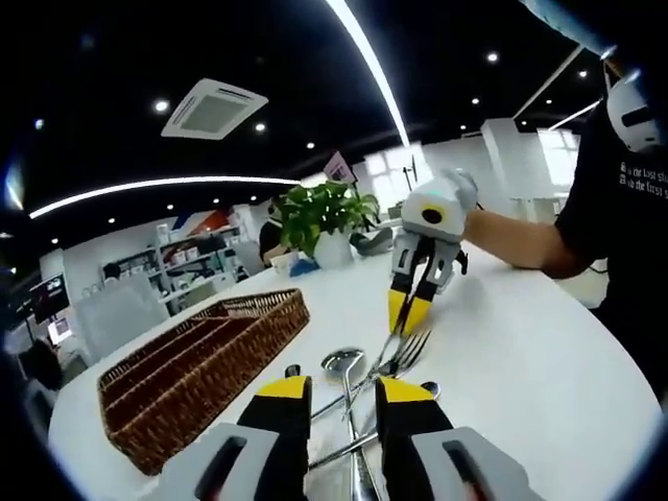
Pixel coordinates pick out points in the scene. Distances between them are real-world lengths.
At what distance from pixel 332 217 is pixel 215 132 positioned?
2476mm

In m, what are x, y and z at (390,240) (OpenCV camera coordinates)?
(0.156, -0.108, 0.770)

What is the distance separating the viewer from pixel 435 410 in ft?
0.232

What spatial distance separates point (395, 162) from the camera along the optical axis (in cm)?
437.7

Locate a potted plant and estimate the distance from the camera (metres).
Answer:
(326,220), 0.725 metres

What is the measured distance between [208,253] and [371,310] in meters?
4.145

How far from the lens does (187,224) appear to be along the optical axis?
13.690 feet

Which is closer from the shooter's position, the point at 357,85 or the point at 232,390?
the point at 232,390

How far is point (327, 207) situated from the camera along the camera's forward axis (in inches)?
27.77

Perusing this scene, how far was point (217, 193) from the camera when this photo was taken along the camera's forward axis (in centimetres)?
441.2

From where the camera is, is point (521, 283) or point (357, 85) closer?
point (521, 283)

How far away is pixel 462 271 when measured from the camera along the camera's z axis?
0.903 ft

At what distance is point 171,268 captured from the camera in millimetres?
3576

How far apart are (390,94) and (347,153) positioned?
212.9cm

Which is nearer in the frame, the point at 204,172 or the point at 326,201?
the point at 326,201

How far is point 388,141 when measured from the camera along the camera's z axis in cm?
419.0

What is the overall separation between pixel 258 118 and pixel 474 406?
11.163 feet

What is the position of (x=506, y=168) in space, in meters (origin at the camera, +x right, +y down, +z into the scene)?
(3.002, -1.927, 3.007)
